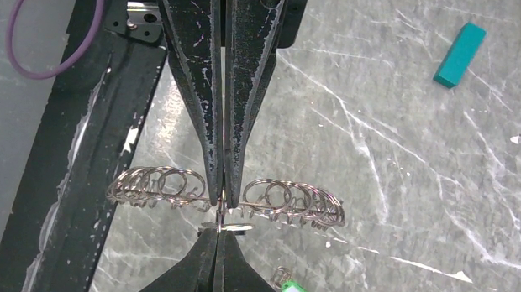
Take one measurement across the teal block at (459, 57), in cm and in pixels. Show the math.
Real size ~ 8.1 cm
Opposite edges: (443, 85), (477, 26)
Apparent size = sqrt((477 - 443)**2 + (85 - 26)**2) = 68 px
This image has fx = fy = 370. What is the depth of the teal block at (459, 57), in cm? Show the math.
Distance = focal length * real size / apparent size = 370 * 8.1 / 68 = 44.1 cm
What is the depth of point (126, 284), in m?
0.437
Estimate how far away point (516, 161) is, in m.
0.435
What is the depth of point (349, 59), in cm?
44.4
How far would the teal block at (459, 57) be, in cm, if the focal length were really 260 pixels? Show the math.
Distance = focal length * real size / apparent size = 260 * 8.1 / 68 = 31.0 cm
